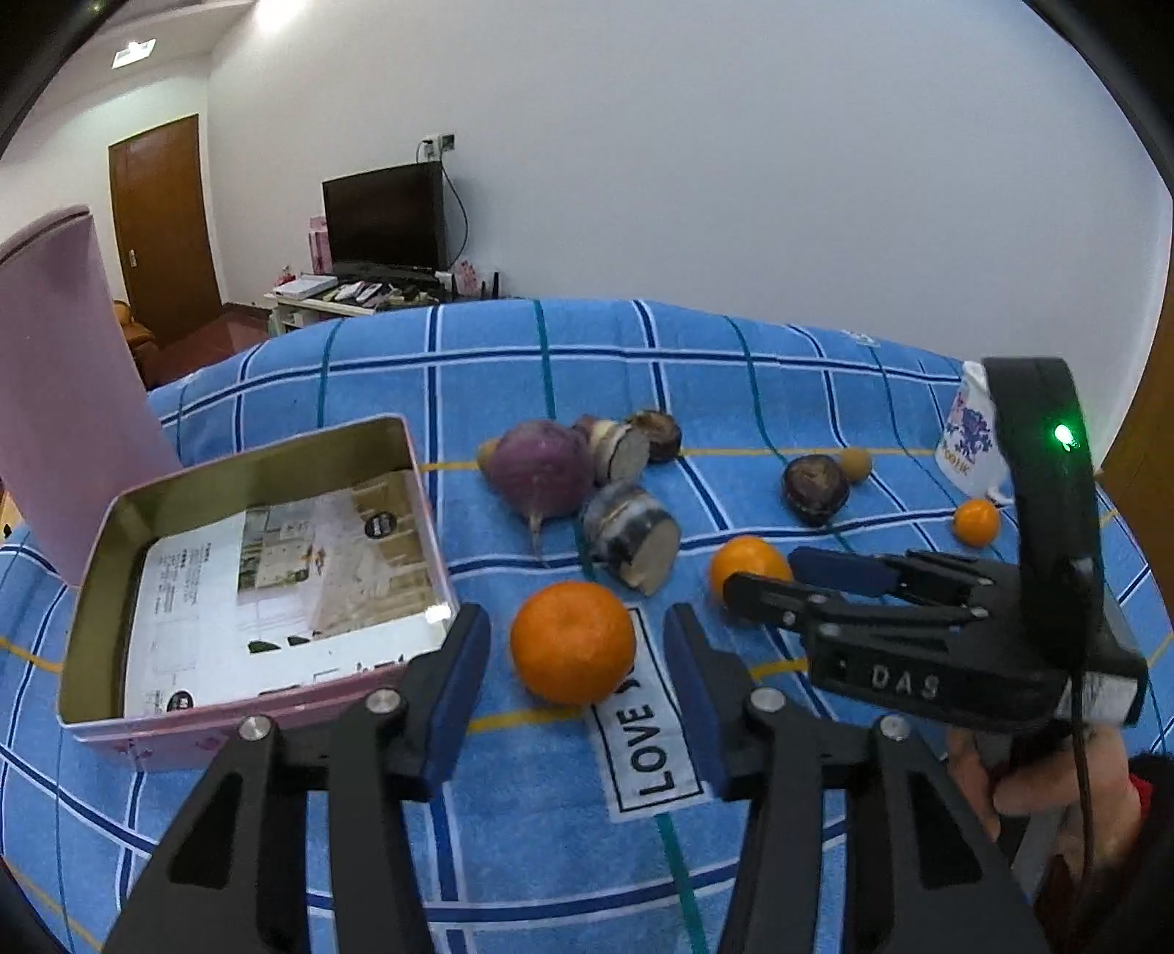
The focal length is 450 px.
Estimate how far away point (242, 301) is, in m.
2.708
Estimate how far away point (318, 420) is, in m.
0.267
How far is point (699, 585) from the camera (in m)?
0.213
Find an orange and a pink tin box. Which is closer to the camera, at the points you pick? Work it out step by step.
Orange: at (572, 637), depth ≈ 15.0 cm
Pink tin box: at (336, 459), depth ≈ 22.9 cm
Depths: 15.0 < 22.9
Closer: orange
